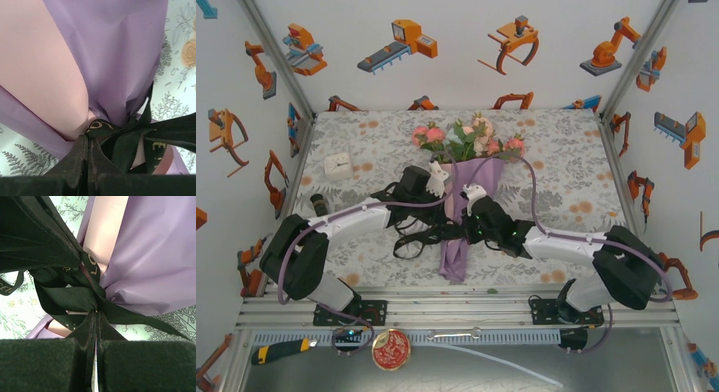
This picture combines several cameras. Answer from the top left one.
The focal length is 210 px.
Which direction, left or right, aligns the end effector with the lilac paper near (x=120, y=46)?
Right
